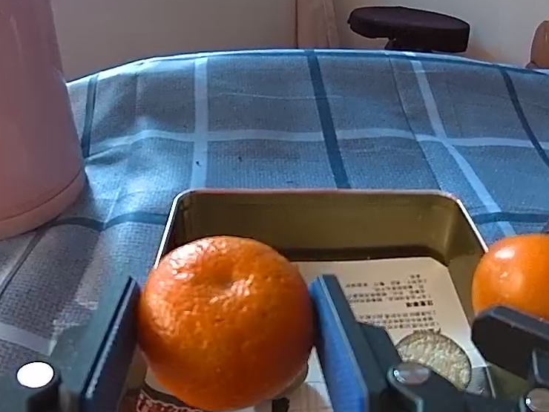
Suppose the fingers open to 3 inches. Is the small orange @ column 226, row 321 narrow enough to slip between them? Yes or no?
Yes.
With the small orange @ column 226, row 321 as the destination, does the metal tray @ column 304, row 225 travel closer to the camera or farther from the camera?
Closer.
